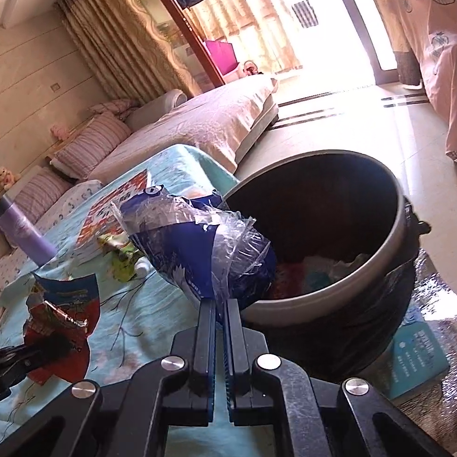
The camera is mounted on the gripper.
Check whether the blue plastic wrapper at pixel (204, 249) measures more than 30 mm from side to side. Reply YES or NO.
YES.
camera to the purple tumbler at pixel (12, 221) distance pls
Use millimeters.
527 mm.
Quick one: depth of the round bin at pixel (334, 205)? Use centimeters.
31.4 cm.
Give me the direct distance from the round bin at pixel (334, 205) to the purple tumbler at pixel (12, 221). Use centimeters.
62.8 cm.
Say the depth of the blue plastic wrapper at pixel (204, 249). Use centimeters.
12.9 cm.
